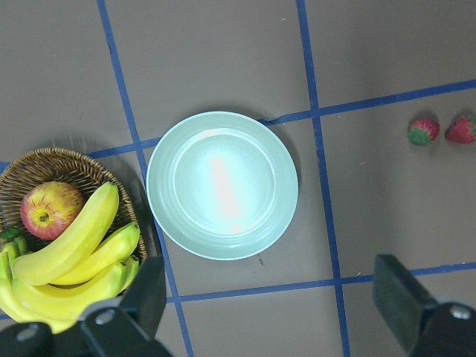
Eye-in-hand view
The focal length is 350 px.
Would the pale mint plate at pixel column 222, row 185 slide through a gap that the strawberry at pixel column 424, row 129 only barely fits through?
no
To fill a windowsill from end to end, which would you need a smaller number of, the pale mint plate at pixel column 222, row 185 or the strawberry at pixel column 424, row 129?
the pale mint plate
